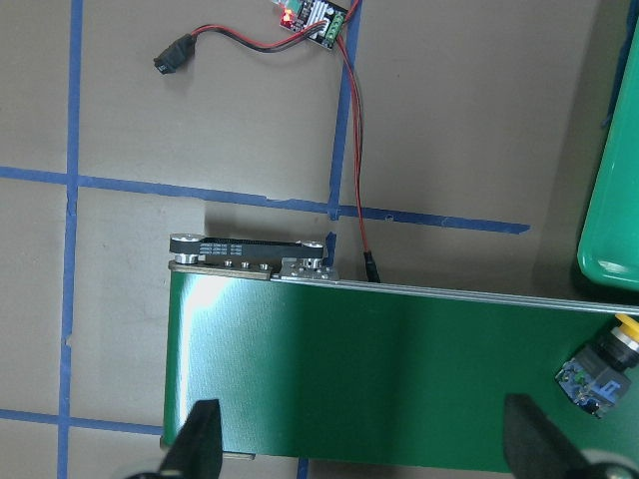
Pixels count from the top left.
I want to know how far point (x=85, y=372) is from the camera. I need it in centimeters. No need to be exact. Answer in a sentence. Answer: I'd say 45 centimeters.
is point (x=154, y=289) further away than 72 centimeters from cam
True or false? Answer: false
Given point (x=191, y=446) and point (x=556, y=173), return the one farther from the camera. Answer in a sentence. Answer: Point (x=556, y=173) sits farther back.
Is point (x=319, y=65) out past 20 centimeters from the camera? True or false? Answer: true
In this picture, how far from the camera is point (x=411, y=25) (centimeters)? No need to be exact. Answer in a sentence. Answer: Its depth is about 40 centimeters.
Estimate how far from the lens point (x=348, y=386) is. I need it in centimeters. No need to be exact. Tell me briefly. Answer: Maybe 37 centimeters.
